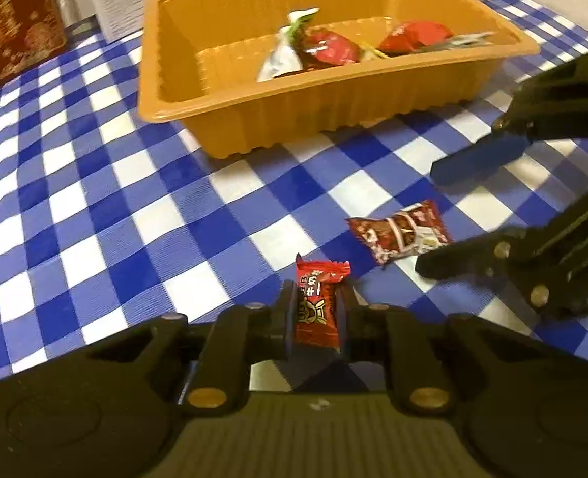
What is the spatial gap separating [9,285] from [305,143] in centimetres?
22.3

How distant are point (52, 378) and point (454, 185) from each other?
228 mm

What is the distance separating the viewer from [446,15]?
27.8 cm

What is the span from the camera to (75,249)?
0.690 feet

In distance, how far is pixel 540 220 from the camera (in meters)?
0.202

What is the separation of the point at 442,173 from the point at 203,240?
14.2 cm

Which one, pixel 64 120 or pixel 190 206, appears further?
pixel 64 120

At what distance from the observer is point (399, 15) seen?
338 millimetres

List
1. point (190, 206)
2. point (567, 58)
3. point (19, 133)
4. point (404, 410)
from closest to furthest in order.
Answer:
point (404, 410) < point (190, 206) < point (19, 133) < point (567, 58)

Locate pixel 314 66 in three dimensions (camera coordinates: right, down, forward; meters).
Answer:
(0.014, -0.123, 0.252)

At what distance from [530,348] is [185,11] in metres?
0.361

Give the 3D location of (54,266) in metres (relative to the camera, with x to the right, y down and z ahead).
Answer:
(-0.150, 0.021, 0.204)

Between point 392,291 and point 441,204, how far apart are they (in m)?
0.066

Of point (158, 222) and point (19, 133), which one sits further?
point (19, 133)

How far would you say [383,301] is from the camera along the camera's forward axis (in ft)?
0.611

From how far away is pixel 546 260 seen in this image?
118mm

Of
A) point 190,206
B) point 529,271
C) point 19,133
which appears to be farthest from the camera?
point 19,133

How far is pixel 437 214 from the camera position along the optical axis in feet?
0.674

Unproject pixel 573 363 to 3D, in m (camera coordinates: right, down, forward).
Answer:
(0.058, 0.029, 0.062)

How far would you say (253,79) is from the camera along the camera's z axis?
296 mm

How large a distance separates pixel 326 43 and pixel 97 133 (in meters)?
0.197

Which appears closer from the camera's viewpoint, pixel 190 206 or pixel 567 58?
pixel 190 206

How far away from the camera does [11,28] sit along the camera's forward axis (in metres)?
0.297
